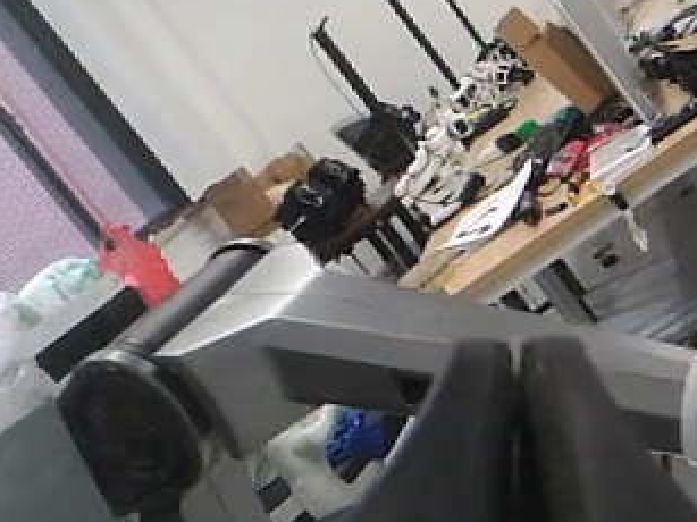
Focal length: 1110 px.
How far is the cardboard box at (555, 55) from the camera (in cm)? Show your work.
True span ≈ 27.4 cm
Edge pixels: (511, 11), (601, 101)
Span in the image = √((601 - 511)² + (101 - 11)²) = 127 px
Depth = focal length · true span / span in the image = 1110 · 27.4 / 127 = 239.5 cm
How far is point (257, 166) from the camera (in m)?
5.581
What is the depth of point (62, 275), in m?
3.690
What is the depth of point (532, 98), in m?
3.363
